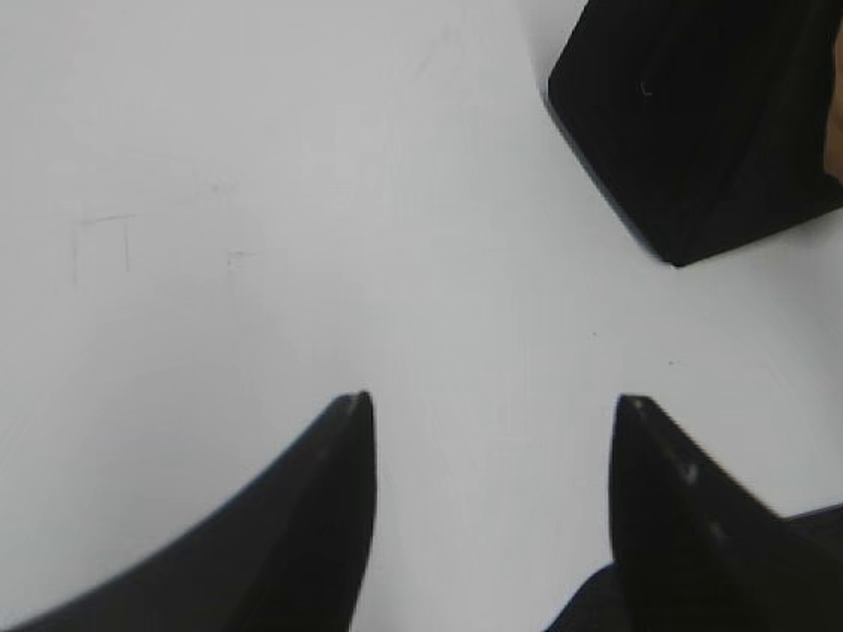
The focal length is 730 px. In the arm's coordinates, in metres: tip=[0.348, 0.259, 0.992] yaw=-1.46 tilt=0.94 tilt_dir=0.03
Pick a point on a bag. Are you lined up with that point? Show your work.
Bag: at (750, 81)
Spot straight below the gripper: (428, 619)
Error right in the image ≈ 0.118 m
Error up in the image ≈ 0.191 m
Image right, in the arm's axes = (cos(yaw), sin(yaw)) = (cos(-1.46), sin(-1.46)) = (0.111, -0.994)
Image up, in the arm's axes = (-sin(yaw), cos(yaw)) = (0.994, 0.111)
Move = error right × image right + error up × image up = 0.118 × (0.111, -0.994) + 0.191 × (0.994, 0.111) = (0.203, -0.096) m
Goal = tip + move = (0.348, 0.259) + (0.203, -0.096) = (0.551, 0.163) m
Distance to move = √(0.203² + (-0.096)²) = 0.225 m
Lined up (within 0.02 m)? 0.225 ≥ 0.02, so no
